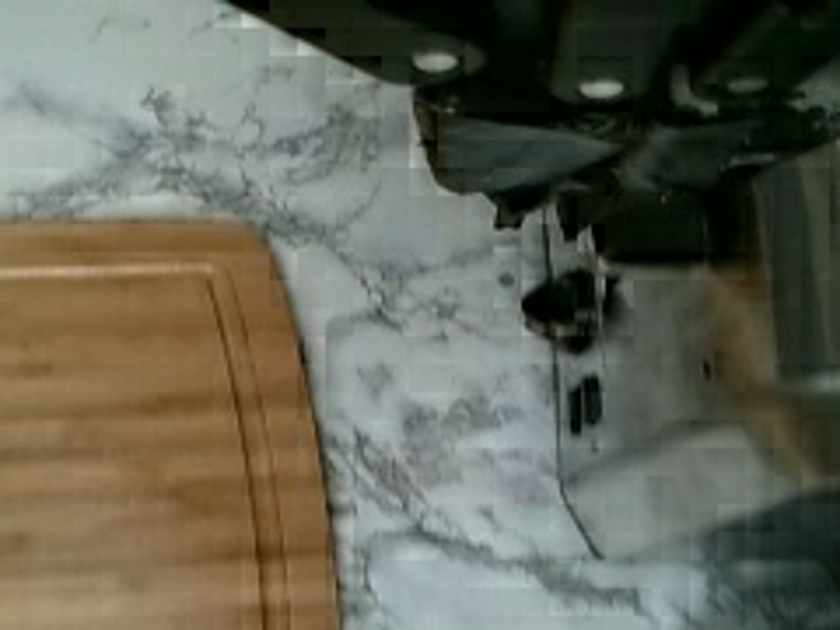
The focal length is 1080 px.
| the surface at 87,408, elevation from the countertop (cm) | 1.9 |
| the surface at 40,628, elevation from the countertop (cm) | 2.0 |
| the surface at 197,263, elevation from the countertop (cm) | 1.9 |
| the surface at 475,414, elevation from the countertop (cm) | 0.0 |
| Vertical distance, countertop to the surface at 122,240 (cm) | 2.0 |
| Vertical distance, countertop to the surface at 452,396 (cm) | 0.0 |
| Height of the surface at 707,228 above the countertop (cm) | 14.9 |
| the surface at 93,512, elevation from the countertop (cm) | 1.9 |
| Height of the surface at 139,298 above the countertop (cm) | 1.9 |
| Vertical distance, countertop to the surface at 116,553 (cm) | 1.9 |
